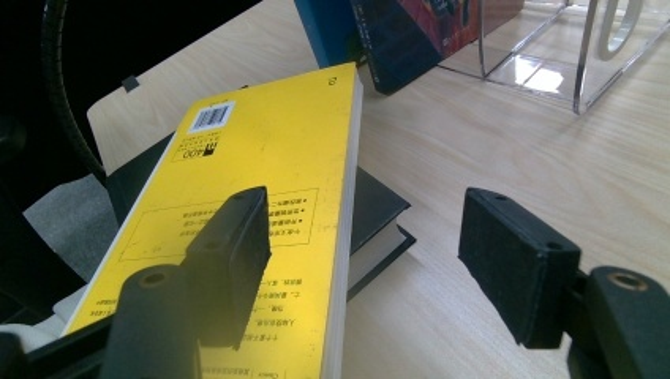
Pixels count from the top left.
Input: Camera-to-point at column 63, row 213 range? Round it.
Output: In this image, the depth of the point at column 63, row 213 is roughly 62 inches.
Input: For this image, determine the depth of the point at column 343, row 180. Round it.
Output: The distance between the lens and the point at column 343, row 180 is 7 inches.
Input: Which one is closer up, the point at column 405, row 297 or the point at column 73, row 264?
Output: Between the point at column 73, row 264 and the point at column 405, row 297, the nearer to the camera turns out to be the point at column 405, row 297.
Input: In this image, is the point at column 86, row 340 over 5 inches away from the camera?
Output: No.
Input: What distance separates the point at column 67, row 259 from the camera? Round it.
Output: The point at column 67, row 259 lies at roughly 54 inches from the camera.
